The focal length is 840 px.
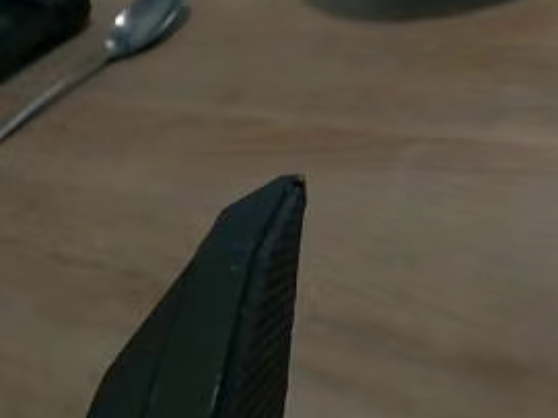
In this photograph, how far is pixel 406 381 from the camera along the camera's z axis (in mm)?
199

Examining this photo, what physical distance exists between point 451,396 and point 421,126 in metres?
0.121

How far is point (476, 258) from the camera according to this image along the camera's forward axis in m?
0.225

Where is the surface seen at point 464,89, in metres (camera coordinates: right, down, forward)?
(0.067, -0.044, 0.300)

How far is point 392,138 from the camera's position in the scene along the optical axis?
11.37 inches

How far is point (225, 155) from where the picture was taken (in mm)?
317

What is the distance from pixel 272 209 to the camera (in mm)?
97

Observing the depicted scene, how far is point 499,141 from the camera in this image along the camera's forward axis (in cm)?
26.6

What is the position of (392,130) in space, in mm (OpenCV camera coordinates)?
(40, -28, 294)

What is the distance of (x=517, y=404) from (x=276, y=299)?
0.362 feet

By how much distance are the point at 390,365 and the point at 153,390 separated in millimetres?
137

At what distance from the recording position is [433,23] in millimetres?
344

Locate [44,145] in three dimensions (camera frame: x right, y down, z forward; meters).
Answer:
(-0.099, -0.028, 0.372)

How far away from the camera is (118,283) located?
0.280 metres

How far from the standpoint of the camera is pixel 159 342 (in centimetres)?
8.1

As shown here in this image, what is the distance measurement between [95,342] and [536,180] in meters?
0.139

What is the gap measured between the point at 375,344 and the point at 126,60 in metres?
0.246
